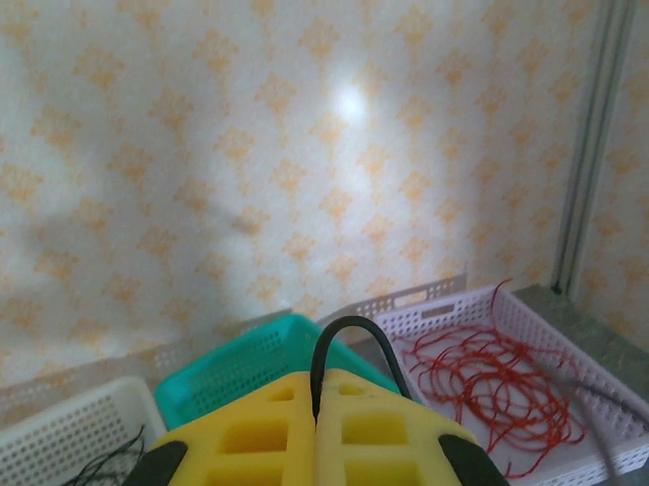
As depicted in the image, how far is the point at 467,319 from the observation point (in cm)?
75.5

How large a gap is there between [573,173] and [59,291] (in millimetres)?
919

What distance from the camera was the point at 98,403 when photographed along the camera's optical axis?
1.920 feet

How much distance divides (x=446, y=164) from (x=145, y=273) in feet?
1.728

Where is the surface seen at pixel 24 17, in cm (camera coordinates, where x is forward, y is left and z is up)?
(44.9, 33.4, 25.7)

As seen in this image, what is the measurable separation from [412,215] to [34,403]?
0.711 meters

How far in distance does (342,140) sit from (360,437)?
0.578 meters

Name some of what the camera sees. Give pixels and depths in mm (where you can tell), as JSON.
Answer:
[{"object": "teal basket", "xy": [243, 370], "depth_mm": 657}, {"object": "black cable", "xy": [352, 321]}]

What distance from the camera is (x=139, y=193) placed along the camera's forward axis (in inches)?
22.21

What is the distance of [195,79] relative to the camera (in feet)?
1.720

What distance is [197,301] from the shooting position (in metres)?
0.660

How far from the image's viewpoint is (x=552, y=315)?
0.776m

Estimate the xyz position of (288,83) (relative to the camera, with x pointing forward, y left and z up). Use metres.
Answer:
(0.559, 0.044, 0.226)

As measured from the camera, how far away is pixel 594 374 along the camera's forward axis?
0.549 m

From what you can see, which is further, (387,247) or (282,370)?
(387,247)

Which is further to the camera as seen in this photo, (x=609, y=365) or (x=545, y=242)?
(x=545, y=242)

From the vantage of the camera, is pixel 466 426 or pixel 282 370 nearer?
pixel 466 426

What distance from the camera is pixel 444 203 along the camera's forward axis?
719 millimetres
